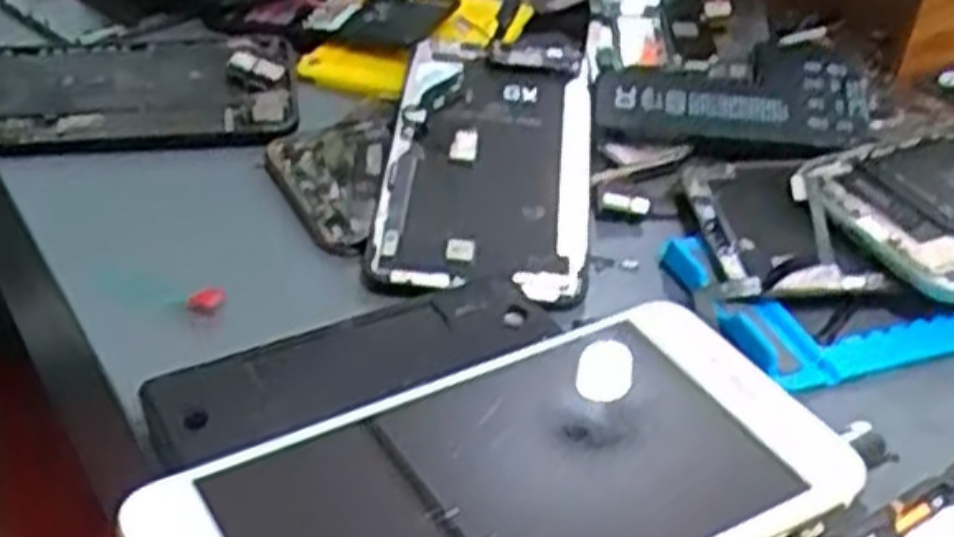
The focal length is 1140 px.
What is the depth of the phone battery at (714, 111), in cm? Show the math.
Edges: (592, 100), (867, 100)
Actual size: about 9.8 cm
Apparent size = 867 - 592 = 275 px
Distance = focal length * actual size / apparent size = 1140 * 9.8 / 275 = 40.6 cm
